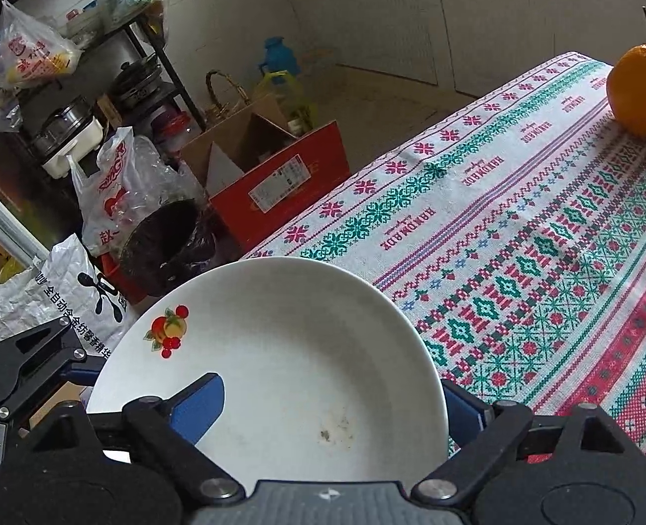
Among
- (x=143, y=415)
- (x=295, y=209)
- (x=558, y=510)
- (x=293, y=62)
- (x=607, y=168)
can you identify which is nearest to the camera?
(x=558, y=510)

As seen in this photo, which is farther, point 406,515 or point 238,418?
point 238,418

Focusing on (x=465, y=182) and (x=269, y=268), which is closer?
(x=269, y=268)

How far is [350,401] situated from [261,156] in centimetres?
98.0

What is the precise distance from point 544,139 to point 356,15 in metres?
1.366

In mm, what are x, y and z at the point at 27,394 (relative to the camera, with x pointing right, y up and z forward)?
(-171, -70, 152)

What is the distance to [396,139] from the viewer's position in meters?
1.254

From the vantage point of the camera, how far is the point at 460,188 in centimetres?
22.9

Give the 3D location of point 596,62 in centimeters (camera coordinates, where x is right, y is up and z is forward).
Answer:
(31.2, 24.2, 29.5)

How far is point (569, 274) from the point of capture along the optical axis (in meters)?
0.169

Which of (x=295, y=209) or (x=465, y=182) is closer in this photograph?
(x=465, y=182)

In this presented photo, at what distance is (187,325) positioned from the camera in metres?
0.175

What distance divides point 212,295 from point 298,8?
5.880ft

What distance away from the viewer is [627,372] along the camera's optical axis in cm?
12.7

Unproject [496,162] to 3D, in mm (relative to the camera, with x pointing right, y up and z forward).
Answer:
(122, 72, 235)

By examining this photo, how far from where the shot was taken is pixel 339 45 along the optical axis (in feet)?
4.900

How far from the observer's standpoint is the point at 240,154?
39.42 inches

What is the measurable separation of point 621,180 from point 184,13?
168.1 centimetres

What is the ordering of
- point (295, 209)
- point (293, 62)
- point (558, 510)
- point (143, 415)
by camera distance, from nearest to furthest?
1. point (558, 510)
2. point (143, 415)
3. point (295, 209)
4. point (293, 62)

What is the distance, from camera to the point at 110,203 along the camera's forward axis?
101.4 centimetres

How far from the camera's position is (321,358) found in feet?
0.519

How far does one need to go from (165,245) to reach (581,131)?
96.0 cm

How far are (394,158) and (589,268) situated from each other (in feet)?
0.519
